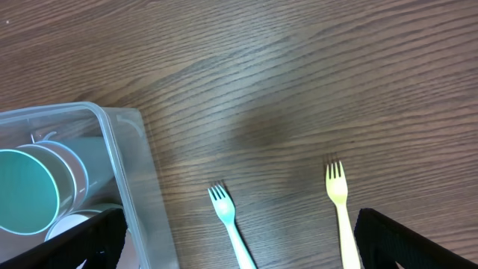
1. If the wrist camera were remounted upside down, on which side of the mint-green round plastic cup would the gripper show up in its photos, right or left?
Left
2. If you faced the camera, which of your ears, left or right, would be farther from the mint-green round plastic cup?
Left
